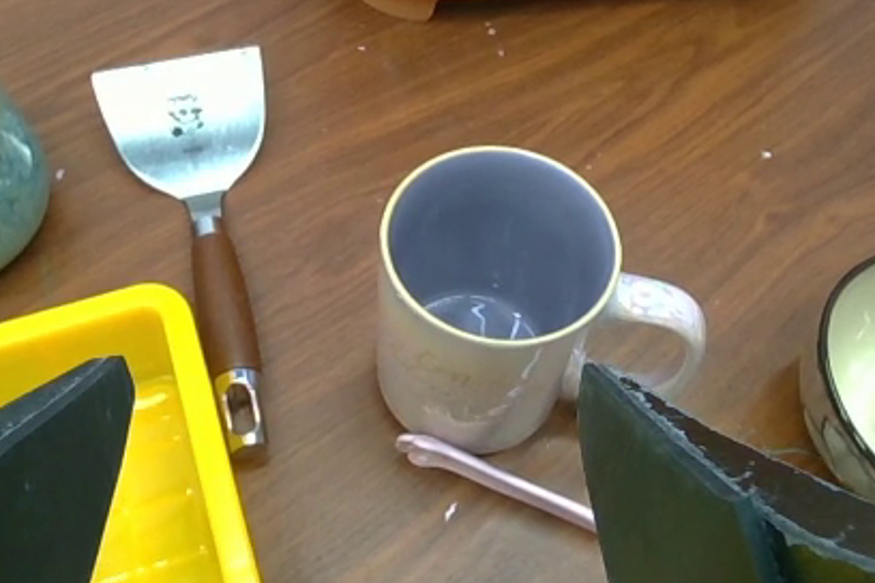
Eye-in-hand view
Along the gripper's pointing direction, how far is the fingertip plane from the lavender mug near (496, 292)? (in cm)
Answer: 16.3 centimetres.
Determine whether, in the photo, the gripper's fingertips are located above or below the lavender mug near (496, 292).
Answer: Below.
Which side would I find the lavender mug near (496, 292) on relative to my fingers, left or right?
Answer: Right.
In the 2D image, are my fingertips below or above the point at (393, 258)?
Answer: Below.
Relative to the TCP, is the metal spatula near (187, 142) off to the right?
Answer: No.
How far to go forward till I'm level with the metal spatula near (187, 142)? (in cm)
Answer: 26.0 centimetres.
